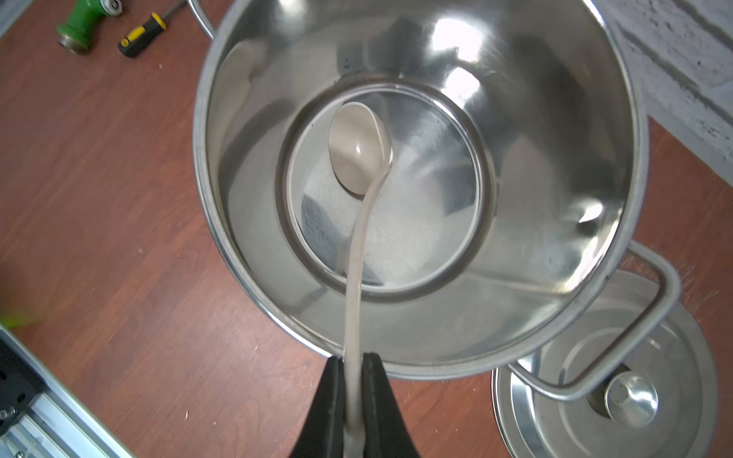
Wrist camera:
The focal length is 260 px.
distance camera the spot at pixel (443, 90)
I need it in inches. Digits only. 11.3
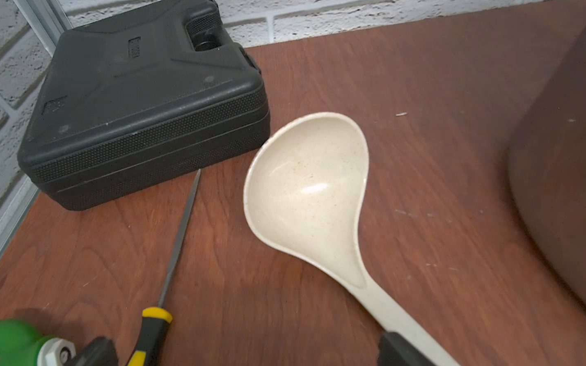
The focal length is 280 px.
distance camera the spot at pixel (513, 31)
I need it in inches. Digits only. 13.5
